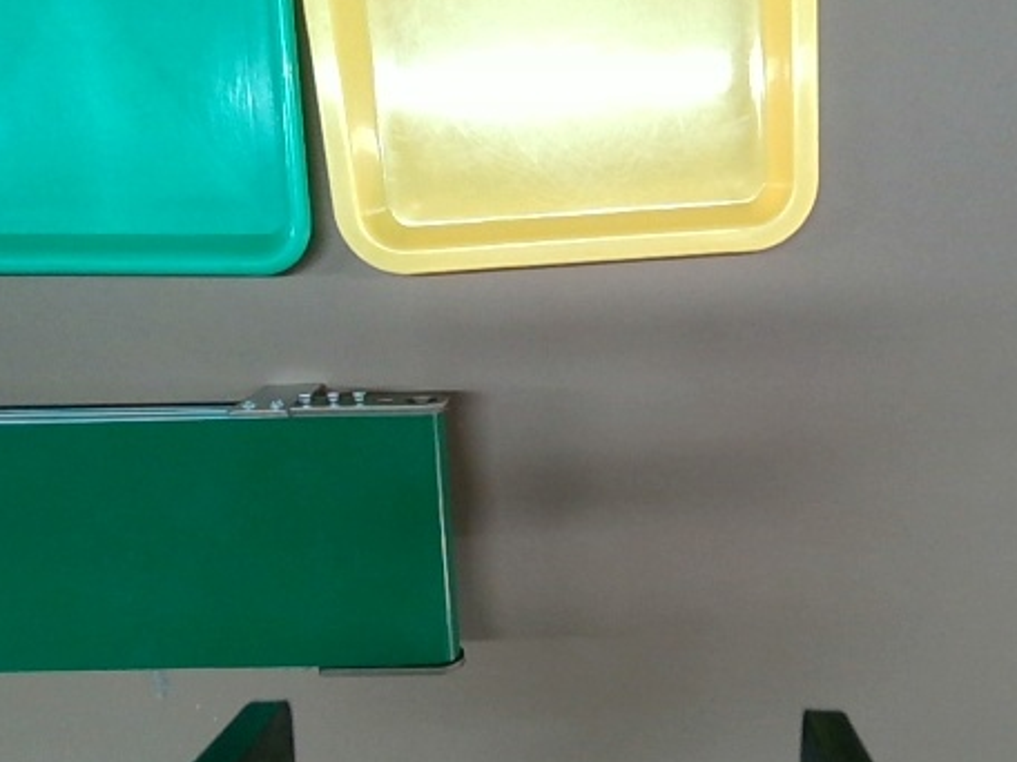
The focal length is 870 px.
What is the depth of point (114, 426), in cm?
45.4
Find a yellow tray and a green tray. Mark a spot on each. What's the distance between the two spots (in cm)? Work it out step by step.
Yellow tray: pixel (565, 65), depth ≈ 47.7 cm
Green tray: pixel (99, 67), depth ≈ 47.3 cm
Gap in the image plane ≈ 25.8 cm
Depth gap = 47.7 - 47.3 = 0.4 cm
Straight-line distance = sqrt(gap in the image plane^2 + depth gap^2) = sqrt(25.8^2 + 0.4^2) = 25.8 cm
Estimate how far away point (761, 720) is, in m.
0.58
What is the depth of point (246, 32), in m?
0.47
